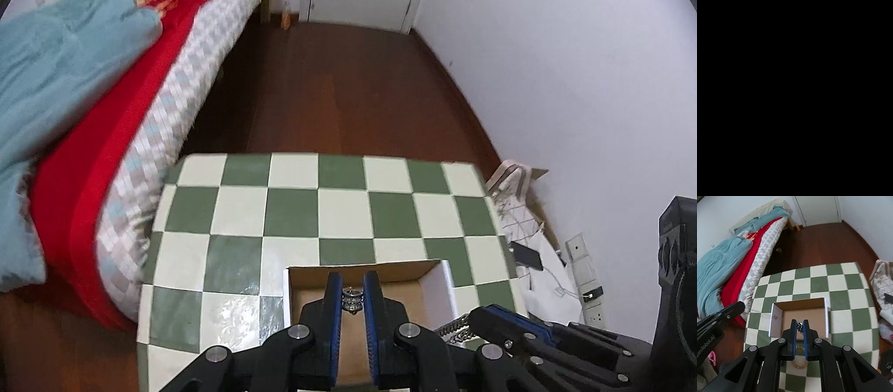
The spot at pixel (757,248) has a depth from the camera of 72 centimetres.
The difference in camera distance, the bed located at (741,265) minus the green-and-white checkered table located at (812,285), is 26 centimetres.
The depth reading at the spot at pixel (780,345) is 7 centimetres.
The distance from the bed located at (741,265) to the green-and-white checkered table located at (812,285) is 60 centimetres.
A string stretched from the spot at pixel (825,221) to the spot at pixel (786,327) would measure 225 centimetres.
